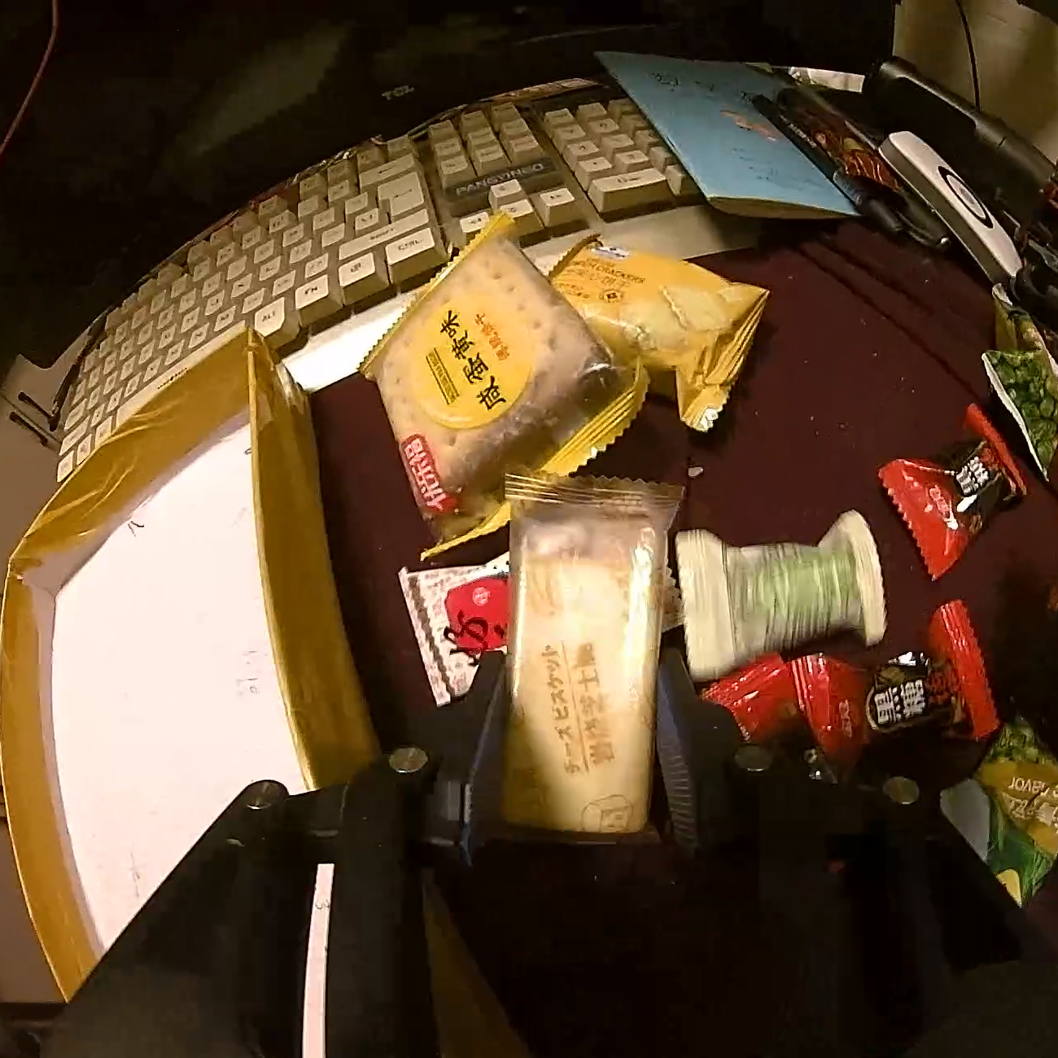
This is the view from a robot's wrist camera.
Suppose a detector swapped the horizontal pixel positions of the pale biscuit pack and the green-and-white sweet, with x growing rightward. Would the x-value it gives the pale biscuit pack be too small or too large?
Too large.
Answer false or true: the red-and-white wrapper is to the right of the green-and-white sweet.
False.
